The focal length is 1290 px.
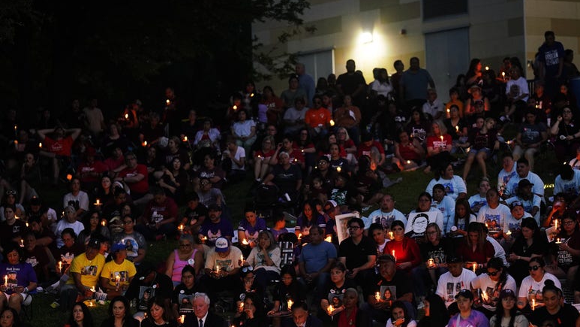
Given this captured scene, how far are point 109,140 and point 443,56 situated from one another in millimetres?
9222

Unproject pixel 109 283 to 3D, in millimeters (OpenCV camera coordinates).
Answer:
(-2576, 1713, 18532)

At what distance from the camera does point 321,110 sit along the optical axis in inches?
1003

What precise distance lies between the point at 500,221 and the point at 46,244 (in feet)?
23.0

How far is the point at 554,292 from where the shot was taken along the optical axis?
47.5 feet

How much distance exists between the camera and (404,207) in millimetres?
21812

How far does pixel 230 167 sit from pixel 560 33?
921cm

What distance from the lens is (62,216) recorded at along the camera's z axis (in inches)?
868

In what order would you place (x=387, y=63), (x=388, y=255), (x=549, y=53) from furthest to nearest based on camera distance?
(x=387, y=63)
(x=549, y=53)
(x=388, y=255)

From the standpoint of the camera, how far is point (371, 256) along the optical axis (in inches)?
689

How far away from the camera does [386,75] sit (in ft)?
89.9

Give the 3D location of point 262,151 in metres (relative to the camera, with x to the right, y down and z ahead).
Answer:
(-0.49, -0.22, 23.61)

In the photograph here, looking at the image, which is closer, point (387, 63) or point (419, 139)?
point (419, 139)

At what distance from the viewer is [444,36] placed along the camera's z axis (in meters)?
30.8

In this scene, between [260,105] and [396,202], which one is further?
[260,105]

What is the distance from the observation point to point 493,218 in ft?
60.4

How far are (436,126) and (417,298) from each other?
6976mm

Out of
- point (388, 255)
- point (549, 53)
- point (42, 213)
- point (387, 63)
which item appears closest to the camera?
point (388, 255)

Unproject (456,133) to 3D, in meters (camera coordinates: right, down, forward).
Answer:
(3.12, -0.56, 24.09)

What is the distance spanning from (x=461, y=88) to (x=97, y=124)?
24.8 ft

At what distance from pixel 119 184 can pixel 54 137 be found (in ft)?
12.3

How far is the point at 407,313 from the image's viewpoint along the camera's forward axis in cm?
1559

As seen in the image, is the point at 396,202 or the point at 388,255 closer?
the point at 388,255
